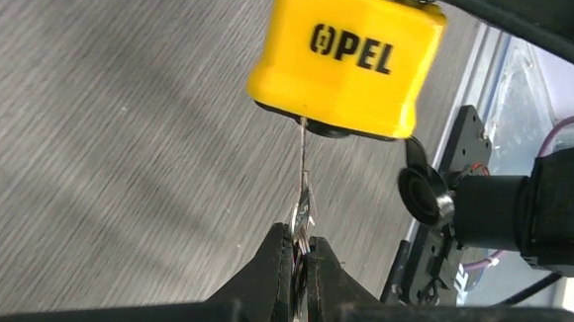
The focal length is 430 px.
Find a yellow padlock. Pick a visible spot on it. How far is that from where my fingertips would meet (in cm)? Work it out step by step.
Where the fingertips would meet: pixel (304, 245), depth ≈ 14.9 cm
Yellow padlock: pixel (338, 75), depth ≈ 10.8 cm
Ahead = object depth − fingertip depth = 10.8 − 14.9 = -4.1 cm
Right of the fingertips ≈ 1.0 cm
Down from the fingertips ≈ -4.8 cm
Straight-line distance = √(ahead² + right² + down²) = √((-4.1)² + 1.0² + (-4.8)²) = 6.4 cm
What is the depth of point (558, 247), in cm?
29.1
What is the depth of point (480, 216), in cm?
33.7
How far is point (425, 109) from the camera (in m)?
0.35
